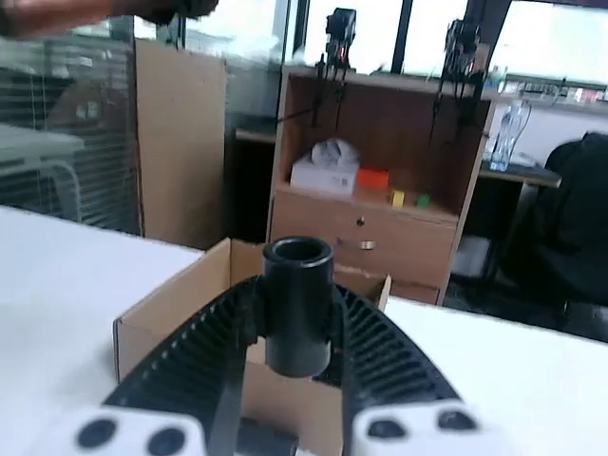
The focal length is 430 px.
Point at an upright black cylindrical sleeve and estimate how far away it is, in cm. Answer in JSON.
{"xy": [297, 265], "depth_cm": 12.1}
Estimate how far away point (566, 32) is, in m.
2.144
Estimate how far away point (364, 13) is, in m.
2.143
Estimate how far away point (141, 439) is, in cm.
7.2
